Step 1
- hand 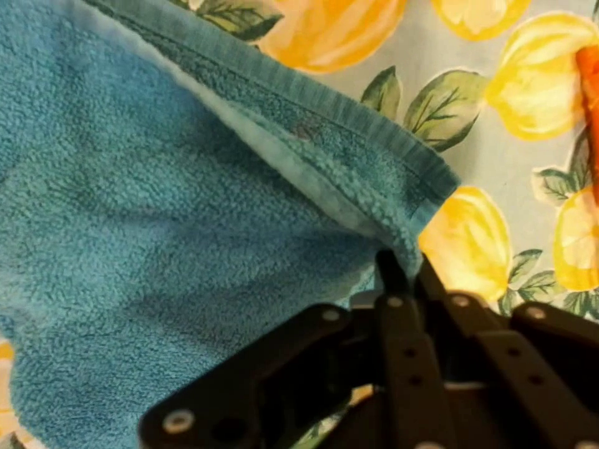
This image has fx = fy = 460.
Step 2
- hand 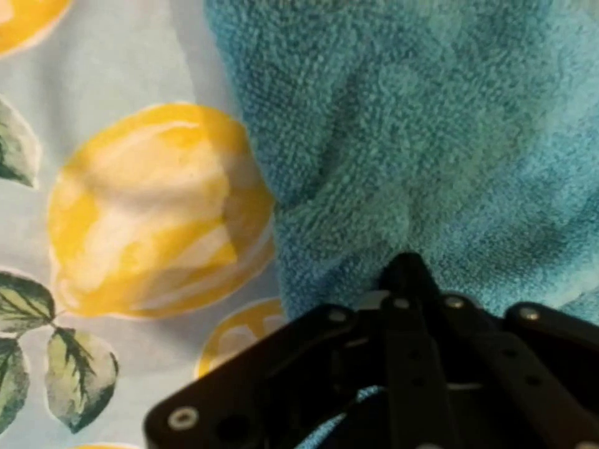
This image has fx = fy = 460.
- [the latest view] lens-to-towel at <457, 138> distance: 154 millimetres
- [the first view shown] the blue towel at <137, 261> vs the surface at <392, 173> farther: The surface at <392, 173>
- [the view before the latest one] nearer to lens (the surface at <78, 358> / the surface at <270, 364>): The surface at <270, 364>
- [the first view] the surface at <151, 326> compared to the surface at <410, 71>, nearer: The surface at <151, 326>
